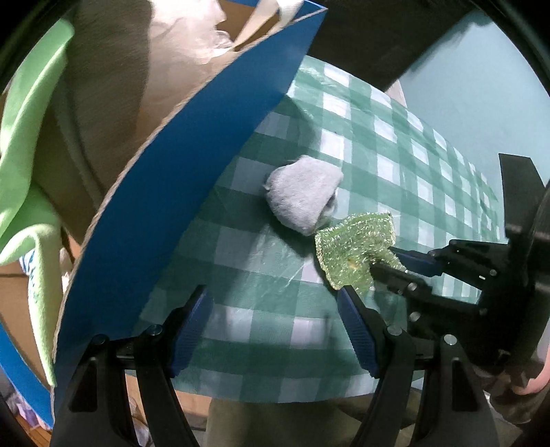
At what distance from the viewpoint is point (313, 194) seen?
0.439 ft

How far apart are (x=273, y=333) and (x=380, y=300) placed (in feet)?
0.362

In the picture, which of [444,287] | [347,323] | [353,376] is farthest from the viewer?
[444,287]

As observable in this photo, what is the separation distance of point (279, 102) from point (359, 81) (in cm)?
13.9

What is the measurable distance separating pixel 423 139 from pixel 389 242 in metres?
0.205

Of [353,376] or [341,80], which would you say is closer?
[353,376]

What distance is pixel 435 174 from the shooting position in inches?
9.16

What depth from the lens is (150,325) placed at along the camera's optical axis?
0.444 ft

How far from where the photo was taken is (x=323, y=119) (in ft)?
0.642

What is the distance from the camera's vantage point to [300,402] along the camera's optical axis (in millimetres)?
154

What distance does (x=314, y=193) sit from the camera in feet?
0.440

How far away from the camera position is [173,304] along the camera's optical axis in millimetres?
142

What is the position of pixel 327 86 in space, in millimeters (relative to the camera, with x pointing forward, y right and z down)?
(204, 64, -176)

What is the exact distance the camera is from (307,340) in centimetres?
16.2

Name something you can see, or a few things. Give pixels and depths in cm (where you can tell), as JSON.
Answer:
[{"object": "blue cardboard box", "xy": [178, 178]}, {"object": "brown-grey towel", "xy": [102, 78]}, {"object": "lime green cloth", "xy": [28, 155]}, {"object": "sock", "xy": [303, 196], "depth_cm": 13.3}]

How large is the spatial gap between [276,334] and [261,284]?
4.4 cm

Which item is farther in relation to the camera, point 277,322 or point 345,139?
point 345,139

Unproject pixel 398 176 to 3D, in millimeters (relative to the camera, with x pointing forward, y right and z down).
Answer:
(210, 145, -65)
